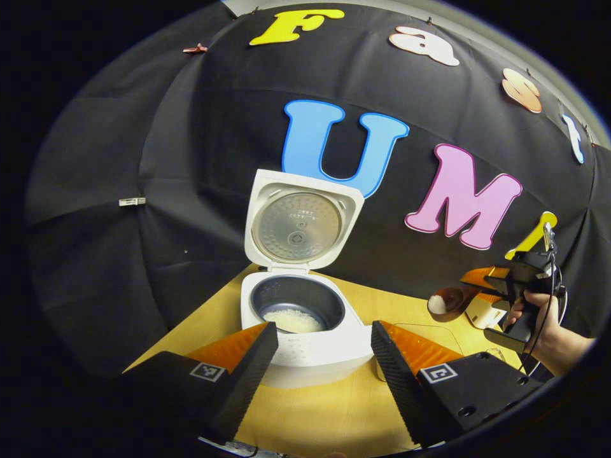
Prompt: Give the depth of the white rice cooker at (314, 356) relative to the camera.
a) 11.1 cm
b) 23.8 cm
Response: b

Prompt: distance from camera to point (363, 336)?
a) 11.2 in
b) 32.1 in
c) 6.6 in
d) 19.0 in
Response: a

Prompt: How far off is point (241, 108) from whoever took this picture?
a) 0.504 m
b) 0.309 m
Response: a

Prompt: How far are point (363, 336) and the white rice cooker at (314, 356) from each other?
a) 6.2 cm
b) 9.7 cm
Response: b

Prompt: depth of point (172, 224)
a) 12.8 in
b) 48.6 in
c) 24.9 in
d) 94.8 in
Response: c

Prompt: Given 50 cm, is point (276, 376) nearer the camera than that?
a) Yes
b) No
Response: a

